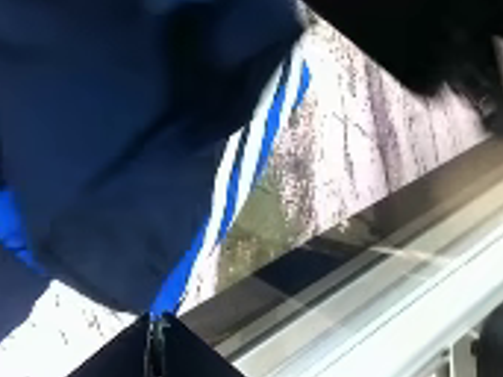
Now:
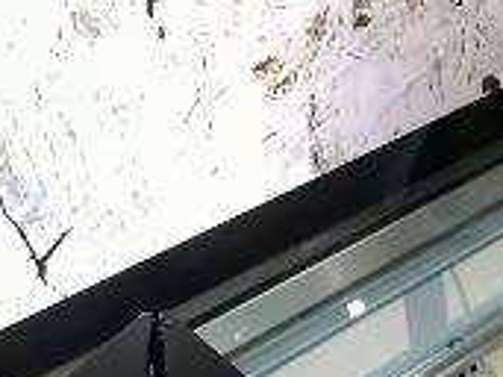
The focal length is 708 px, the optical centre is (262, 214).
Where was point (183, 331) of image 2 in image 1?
on the gripper
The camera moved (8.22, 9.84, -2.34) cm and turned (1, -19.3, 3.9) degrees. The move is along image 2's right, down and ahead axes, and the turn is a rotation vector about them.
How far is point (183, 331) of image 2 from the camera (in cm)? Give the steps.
Same point in image 1: it moves with the camera, so can't triangulate
Depth ≈ 15.0 cm
